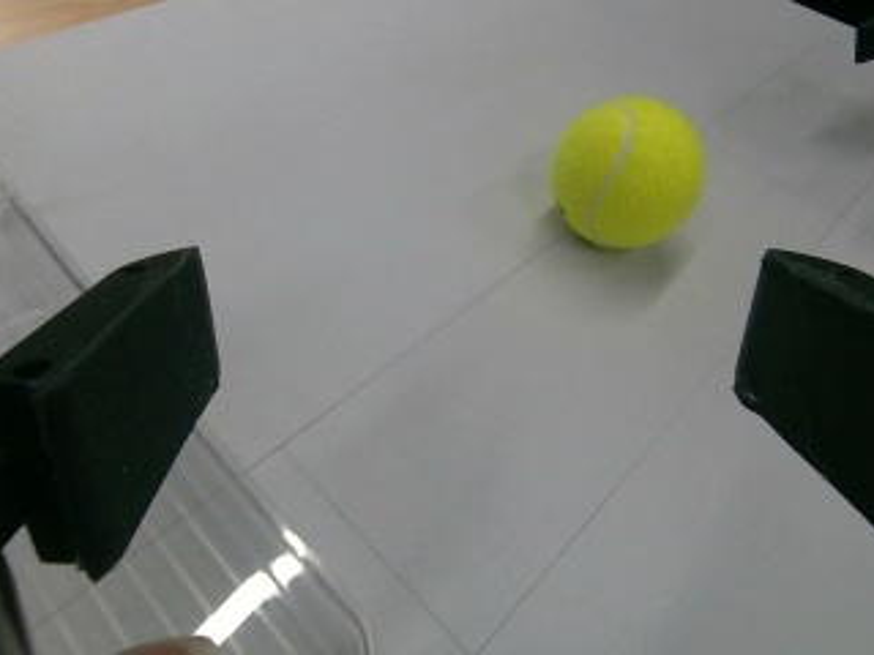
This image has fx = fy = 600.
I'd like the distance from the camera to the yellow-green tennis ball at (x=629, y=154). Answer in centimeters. Close to 24.0 centimeters.
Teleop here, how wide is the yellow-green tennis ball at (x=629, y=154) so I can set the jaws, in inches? Roughly 2.5 inches.
